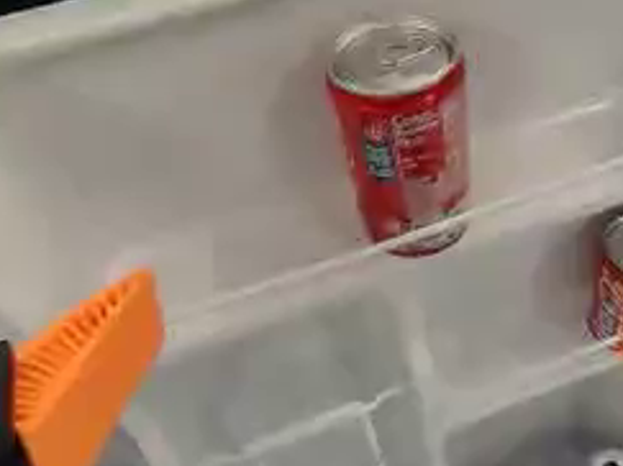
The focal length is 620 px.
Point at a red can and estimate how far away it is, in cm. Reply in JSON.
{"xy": [396, 78], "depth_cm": 23.5}
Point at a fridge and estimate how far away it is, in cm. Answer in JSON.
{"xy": [73, 78], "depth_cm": 23.1}
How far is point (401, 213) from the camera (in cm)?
27.1
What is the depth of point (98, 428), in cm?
14.4
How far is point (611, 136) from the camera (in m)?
0.32
